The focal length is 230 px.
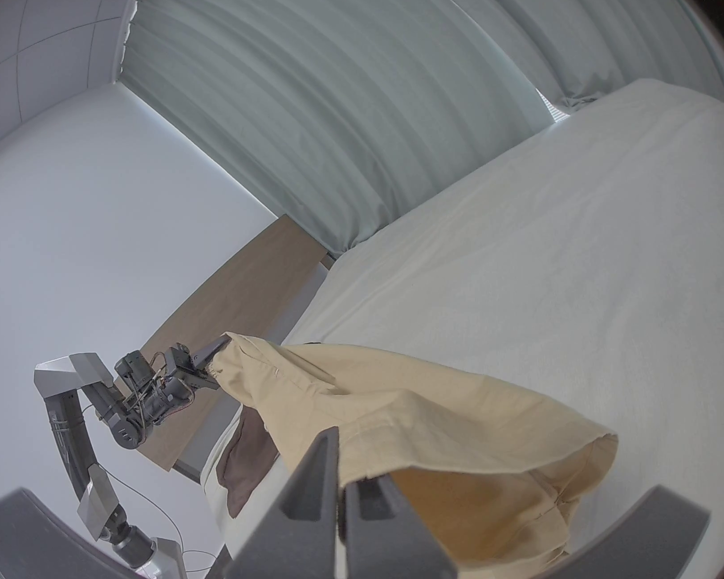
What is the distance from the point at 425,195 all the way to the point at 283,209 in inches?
34.79

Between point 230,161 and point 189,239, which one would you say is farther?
point 230,161

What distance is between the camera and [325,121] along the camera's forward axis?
1022mm

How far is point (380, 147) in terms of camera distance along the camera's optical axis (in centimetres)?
105.3

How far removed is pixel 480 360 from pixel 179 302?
1.228 metres

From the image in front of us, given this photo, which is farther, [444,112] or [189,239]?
[189,239]

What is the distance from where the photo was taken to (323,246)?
1.547 metres

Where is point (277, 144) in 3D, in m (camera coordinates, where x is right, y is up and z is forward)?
(-0.464, 0.845, 1.162)

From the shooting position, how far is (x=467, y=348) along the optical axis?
330mm

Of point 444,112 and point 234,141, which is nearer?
point 444,112

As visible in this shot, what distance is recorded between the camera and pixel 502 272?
1.284ft

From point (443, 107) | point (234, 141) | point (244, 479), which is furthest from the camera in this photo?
point (234, 141)

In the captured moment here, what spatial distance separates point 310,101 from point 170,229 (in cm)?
100.2

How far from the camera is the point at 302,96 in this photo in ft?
3.118

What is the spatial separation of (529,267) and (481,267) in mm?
104

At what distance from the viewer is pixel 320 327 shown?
0.840m

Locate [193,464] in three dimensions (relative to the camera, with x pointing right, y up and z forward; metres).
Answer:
(-0.678, -0.706, 0.633)

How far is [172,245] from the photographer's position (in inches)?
39.20

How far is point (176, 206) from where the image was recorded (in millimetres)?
1070

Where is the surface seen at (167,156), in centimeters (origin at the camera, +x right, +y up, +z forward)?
(-124.4, 90.9, 109.4)

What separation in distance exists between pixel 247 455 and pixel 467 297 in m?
0.621

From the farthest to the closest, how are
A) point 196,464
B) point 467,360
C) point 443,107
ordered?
point 443,107
point 196,464
point 467,360

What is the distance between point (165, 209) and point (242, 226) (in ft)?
1.576
